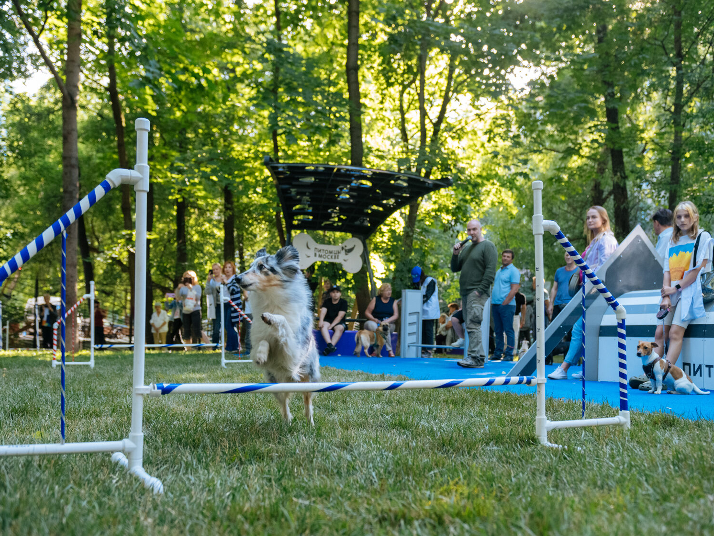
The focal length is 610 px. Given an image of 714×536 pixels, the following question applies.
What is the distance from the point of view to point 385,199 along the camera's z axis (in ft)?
47.8

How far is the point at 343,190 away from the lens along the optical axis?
14077 millimetres

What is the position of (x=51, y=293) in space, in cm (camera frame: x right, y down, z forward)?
(-1659, 140, 3344)

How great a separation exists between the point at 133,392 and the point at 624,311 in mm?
3249

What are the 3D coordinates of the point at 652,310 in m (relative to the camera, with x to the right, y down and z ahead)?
(3.80, 0.55, 7.69)

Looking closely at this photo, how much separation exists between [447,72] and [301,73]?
7665 millimetres

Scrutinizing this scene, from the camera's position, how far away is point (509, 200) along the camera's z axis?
27054 mm

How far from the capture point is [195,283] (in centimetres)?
1600

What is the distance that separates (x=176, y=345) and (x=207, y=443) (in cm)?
1066

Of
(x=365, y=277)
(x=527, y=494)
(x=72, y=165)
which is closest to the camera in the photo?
(x=527, y=494)

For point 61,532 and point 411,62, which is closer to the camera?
point 61,532

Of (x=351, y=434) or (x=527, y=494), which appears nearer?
(x=527, y=494)

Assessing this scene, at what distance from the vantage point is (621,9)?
628 inches

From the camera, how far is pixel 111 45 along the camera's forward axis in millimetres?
14748

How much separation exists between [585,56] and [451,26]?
3.54 metres

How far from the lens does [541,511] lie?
7.56 ft

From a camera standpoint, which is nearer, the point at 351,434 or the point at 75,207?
the point at 75,207

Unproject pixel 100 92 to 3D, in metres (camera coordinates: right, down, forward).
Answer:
(-8.56, -5.84, 20.48)

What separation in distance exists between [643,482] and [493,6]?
16076 mm

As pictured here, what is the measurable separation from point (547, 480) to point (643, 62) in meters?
16.3

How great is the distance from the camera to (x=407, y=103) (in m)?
22.4

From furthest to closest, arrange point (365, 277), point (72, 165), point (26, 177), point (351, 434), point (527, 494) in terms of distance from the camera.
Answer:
point (26, 177)
point (365, 277)
point (72, 165)
point (351, 434)
point (527, 494)

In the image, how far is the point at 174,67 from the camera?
15068 millimetres
